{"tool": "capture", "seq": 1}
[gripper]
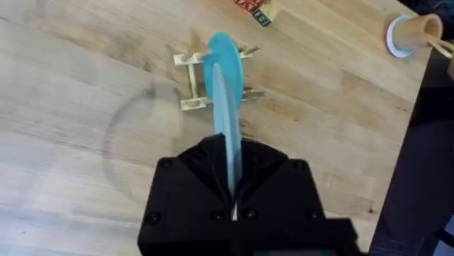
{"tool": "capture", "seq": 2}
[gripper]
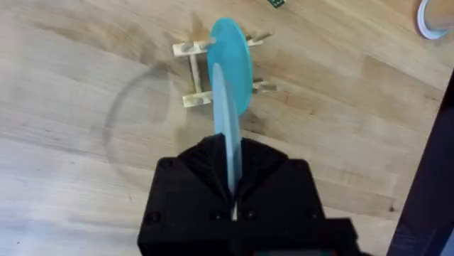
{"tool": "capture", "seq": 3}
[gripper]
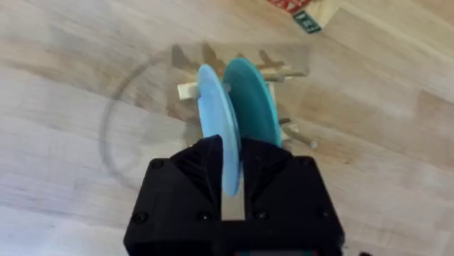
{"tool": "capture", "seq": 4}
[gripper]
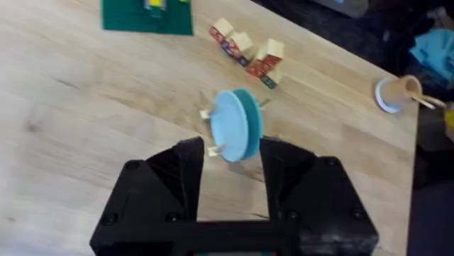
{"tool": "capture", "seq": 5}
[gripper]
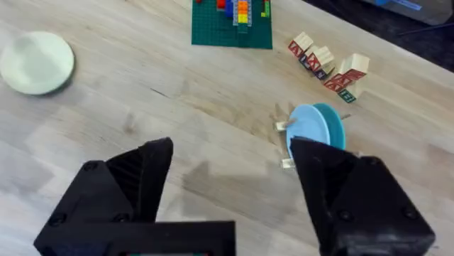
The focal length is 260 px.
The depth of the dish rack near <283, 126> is 467 mm.
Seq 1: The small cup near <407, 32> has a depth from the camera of 486 mm.
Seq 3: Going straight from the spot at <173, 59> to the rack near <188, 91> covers 40 mm.
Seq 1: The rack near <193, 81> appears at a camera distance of 398 mm.
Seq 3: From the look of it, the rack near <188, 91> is 263 mm from the camera.
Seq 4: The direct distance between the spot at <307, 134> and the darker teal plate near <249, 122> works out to 197 mm.
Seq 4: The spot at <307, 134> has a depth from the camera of 540 mm.
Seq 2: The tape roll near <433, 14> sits 433 mm from the camera.
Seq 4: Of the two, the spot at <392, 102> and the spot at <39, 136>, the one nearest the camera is the spot at <39, 136>.
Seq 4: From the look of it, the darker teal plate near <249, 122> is 394 mm from the camera.
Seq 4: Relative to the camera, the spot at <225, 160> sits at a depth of 474 mm.
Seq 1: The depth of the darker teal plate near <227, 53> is 328 mm.
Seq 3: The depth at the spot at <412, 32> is 330 mm.
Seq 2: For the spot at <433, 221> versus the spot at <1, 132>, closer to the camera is the spot at <1, 132>.
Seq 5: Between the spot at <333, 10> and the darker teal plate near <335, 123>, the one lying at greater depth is the spot at <333, 10>.
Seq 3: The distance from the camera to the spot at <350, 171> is 348 mm.
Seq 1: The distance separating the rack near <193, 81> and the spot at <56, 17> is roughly 196 mm.
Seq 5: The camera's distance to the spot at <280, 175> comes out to 468 mm.
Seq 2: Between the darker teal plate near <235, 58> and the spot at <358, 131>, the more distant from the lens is the spot at <358, 131>.
